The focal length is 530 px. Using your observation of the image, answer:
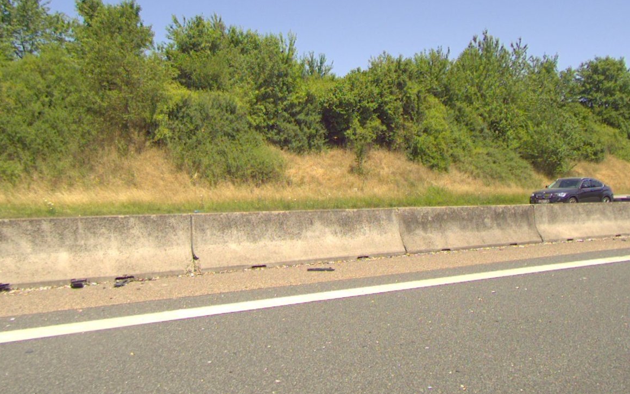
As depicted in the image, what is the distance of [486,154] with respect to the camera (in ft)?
155

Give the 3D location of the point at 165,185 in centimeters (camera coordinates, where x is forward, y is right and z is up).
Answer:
(2839, -812, 58)

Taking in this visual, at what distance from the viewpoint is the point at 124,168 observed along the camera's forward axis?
2834cm

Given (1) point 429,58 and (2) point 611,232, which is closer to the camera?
(2) point 611,232

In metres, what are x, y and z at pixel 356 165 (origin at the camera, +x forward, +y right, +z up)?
(38.19, 2.81, 2.15)

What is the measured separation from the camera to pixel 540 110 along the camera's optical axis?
5405 centimetres

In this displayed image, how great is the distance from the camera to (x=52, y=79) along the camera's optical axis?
28662mm

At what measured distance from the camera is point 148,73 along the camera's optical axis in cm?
3113

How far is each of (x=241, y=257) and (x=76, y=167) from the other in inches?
879

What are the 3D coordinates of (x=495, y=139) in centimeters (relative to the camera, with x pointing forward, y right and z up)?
(5042, 1636, 506)

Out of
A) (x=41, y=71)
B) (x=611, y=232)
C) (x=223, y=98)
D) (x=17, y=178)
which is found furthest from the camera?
(x=223, y=98)

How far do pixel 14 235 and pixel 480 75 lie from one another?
170 feet

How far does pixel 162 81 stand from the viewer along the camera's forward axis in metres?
34.2

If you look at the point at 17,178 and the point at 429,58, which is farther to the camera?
the point at 429,58

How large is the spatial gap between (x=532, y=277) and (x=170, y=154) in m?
24.8

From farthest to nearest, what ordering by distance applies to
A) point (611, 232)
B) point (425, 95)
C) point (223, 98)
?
point (425, 95) → point (223, 98) → point (611, 232)

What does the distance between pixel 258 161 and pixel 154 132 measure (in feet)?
21.2

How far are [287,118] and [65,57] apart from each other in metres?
15.1

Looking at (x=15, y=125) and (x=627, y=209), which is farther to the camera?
(x=15, y=125)

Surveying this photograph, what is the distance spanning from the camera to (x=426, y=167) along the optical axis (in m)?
43.3

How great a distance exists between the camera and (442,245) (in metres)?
10.2

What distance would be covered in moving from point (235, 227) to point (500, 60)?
177ft

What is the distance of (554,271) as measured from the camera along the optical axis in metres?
8.17
